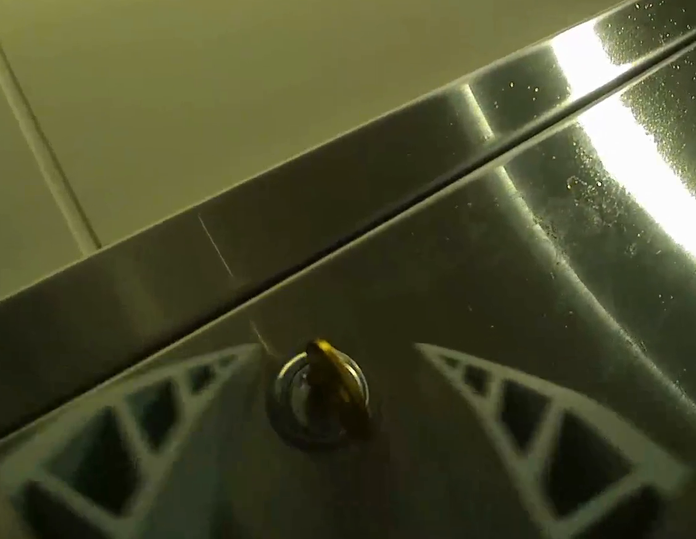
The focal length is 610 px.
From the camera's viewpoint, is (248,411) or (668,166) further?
(668,166)

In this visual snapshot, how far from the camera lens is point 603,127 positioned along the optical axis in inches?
7.22

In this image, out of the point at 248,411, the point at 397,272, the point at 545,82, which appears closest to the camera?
the point at 248,411

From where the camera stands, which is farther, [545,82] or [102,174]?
[545,82]

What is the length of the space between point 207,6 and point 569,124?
0.115m

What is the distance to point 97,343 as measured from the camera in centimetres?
12.6

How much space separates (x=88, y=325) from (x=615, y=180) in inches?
5.94

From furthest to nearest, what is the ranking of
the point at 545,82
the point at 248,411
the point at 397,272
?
the point at 545,82 > the point at 397,272 > the point at 248,411

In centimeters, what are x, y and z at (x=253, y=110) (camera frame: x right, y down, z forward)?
(-2.5, -4.2, 15.5)

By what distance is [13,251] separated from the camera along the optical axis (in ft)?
0.421

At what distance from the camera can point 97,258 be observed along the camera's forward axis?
13.1 centimetres

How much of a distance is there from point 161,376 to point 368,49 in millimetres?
109

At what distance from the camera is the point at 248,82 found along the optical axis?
15.8cm

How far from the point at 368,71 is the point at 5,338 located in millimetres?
116

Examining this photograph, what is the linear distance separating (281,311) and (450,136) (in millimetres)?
70

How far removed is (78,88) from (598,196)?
0.485ft

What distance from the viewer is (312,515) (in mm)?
126

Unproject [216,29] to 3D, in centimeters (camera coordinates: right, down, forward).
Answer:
(-3.7, -6.7, 16.0)

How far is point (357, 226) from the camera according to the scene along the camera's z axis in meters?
0.150

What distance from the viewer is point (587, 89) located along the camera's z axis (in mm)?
188

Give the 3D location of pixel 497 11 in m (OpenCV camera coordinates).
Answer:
(0.051, -0.086, 0.191)

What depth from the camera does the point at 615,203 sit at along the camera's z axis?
0.575 ft
